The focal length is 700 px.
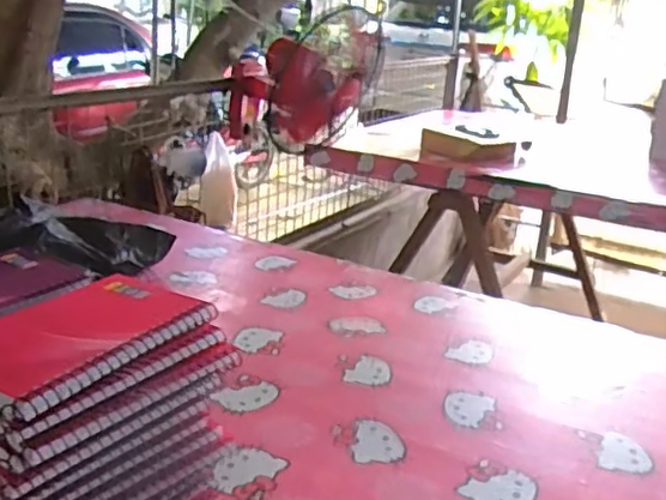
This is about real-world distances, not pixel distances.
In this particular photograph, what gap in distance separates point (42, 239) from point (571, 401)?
0.820 m

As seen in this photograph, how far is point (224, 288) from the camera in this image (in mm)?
1193

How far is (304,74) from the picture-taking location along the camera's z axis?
6.052 feet

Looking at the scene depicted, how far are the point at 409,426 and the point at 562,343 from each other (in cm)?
35.4

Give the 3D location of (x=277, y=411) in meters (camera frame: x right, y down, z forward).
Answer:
(-0.067, 0.193, 0.846)

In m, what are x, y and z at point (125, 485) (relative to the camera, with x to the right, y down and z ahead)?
(-0.111, 0.125, 0.380)

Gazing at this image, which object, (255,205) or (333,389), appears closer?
(333,389)

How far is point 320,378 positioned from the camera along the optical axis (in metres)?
0.917

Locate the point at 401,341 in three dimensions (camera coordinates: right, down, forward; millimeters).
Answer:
(100, 132, 1024)

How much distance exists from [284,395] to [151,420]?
506 mm

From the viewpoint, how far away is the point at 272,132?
2205mm

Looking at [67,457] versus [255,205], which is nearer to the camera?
[67,457]

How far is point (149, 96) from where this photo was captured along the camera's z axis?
1.853 meters

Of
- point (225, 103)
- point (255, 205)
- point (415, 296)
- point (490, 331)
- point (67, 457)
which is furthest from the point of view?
point (255, 205)

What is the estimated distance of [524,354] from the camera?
3.327ft

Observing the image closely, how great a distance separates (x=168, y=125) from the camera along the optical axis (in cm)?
184.9

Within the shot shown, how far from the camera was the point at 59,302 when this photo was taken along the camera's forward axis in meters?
0.421

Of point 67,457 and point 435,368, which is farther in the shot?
point 435,368

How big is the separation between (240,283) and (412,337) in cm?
34.1

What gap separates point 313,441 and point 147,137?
1.236 m

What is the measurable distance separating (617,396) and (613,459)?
6.06 inches

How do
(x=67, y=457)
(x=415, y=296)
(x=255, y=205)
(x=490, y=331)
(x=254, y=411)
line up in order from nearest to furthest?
1. (x=67, y=457)
2. (x=254, y=411)
3. (x=490, y=331)
4. (x=415, y=296)
5. (x=255, y=205)

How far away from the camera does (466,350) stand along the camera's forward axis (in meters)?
1.010
